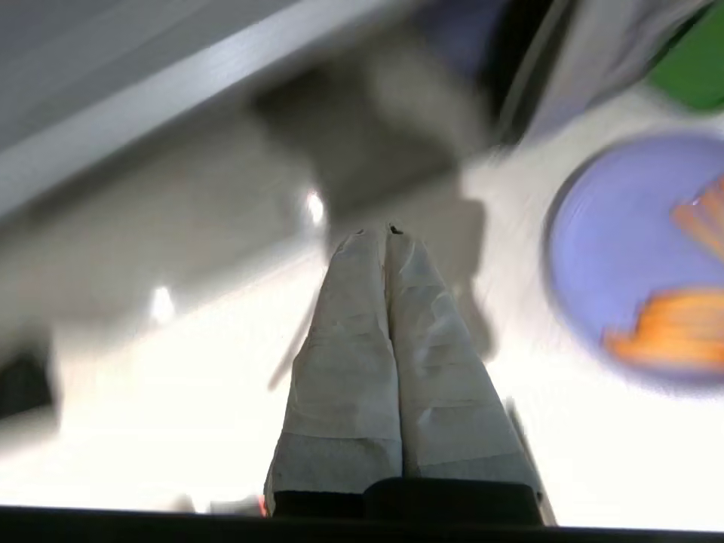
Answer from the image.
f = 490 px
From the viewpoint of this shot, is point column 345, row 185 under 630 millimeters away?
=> yep
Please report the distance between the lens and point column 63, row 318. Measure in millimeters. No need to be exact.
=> 441 millimeters
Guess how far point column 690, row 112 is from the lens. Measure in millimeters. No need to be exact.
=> 410 millimeters
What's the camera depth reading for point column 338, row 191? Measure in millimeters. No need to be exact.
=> 432 millimeters
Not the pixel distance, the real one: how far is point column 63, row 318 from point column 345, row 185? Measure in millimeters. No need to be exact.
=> 293 millimeters
